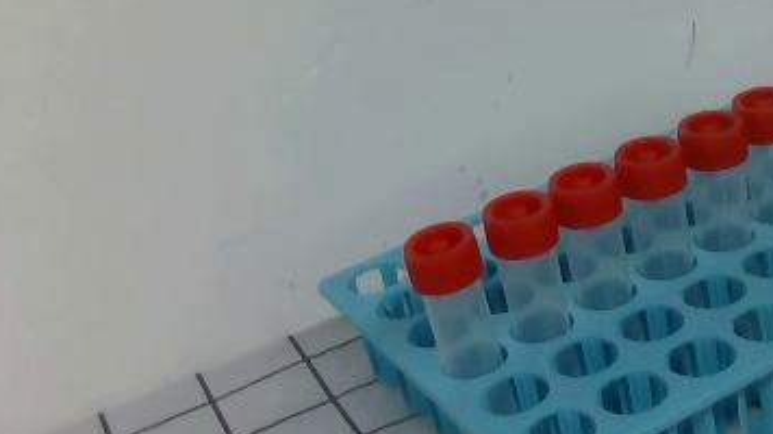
In the real world, how wide is the test tube at (444,254)?
Answer: 2.4 centimeters.
Give an estimate of the overall length of the test tube at (444,254).
Answer: 6.3 centimeters.
At what distance from the camera does the test tube at (444,254) appear?
Answer: 50.9 centimeters.
